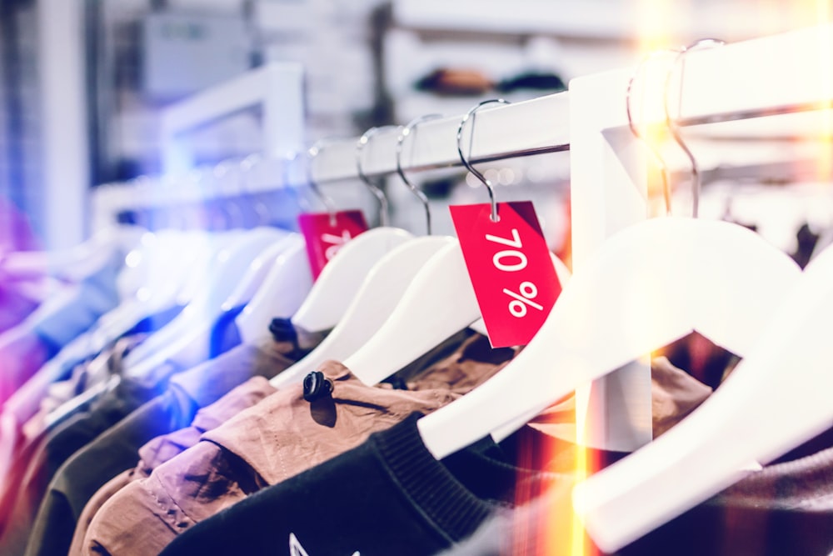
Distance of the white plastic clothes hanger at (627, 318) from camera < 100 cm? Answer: yes
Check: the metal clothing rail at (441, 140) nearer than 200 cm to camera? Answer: yes
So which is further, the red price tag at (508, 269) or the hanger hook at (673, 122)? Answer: the red price tag
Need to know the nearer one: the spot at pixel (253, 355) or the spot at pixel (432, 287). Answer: the spot at pixel (432, 287)
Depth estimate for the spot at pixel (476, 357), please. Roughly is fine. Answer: 104 cm
